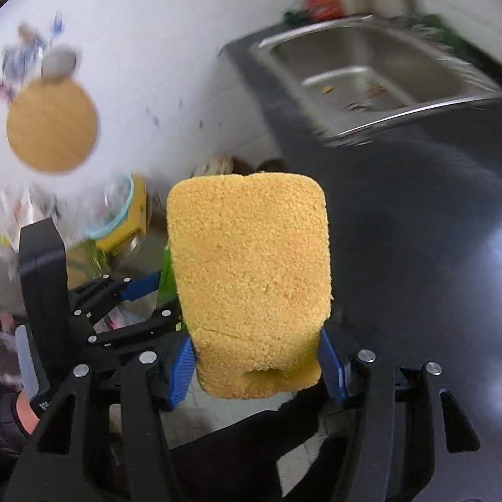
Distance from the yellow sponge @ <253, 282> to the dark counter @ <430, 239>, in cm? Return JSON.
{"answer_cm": 17}
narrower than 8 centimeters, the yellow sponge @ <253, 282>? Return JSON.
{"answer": true}
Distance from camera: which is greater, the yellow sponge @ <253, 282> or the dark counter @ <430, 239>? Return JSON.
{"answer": "dark counter"}
